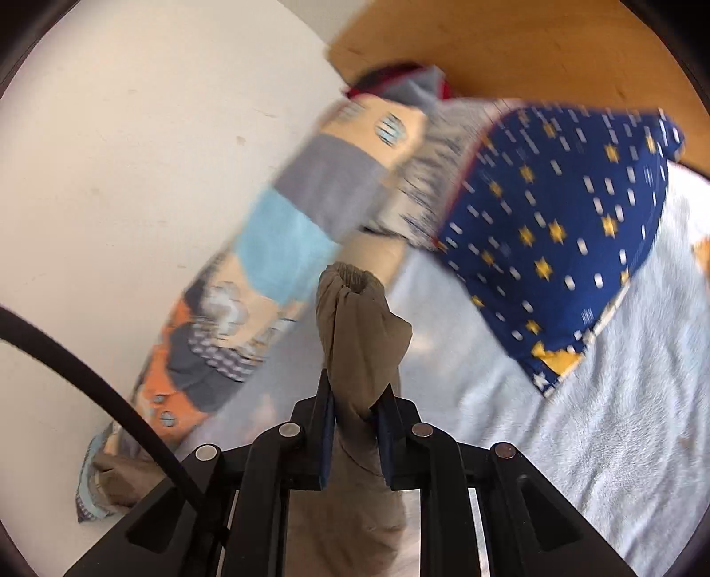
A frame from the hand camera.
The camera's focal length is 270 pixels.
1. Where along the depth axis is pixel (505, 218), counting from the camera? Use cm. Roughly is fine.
24 centimeters.
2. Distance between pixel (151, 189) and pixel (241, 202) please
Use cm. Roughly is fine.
34 centimeters.
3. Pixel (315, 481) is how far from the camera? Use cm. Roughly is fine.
6 centimeters.
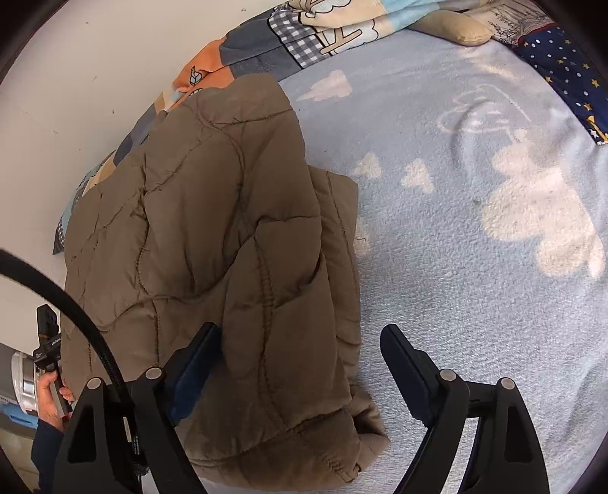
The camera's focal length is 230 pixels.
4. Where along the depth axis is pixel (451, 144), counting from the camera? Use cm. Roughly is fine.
15 centimeters.
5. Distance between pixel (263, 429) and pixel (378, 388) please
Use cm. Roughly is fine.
8 centimeters.
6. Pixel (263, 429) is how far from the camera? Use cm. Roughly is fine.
8 centimeters.
